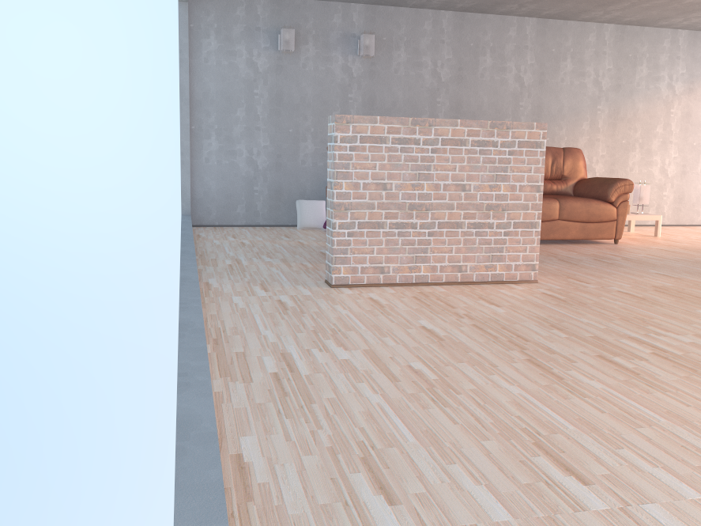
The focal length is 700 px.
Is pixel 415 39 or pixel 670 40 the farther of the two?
pixel 670 40

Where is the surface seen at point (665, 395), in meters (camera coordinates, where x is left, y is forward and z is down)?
(-1.12, 2.48, 0.47)

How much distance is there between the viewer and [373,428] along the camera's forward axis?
7.00 feet

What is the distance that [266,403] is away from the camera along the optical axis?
2.33 meters

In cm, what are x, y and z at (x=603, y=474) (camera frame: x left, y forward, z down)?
(-67, 185, 56)

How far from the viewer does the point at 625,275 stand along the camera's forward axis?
5.07 meters

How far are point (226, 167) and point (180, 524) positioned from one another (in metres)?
6.64

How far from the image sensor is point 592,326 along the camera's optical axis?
3.50 metres

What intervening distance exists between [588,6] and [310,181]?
11.7 feet

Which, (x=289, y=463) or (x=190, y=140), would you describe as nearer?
(x=289, y=463)

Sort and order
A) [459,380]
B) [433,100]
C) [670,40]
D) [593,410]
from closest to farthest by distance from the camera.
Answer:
[593,410] → [459,380] → [433,100] → [670,40]

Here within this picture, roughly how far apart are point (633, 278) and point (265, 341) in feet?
10.0

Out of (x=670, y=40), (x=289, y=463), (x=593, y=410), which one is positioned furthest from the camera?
(x=670, y=40)

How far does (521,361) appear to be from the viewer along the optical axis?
286 cm

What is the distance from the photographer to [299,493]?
172 cm

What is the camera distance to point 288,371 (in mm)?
2675

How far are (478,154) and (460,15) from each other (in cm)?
419

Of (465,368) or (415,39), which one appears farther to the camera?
(415,39)

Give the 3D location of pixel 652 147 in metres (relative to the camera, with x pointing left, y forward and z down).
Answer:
(-3.84, 8.85, -1.47)

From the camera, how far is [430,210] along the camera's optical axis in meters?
4.44

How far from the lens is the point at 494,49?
817 centimetres

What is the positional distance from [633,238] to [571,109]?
75.4 inches

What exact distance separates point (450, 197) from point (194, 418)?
2954 millimetres
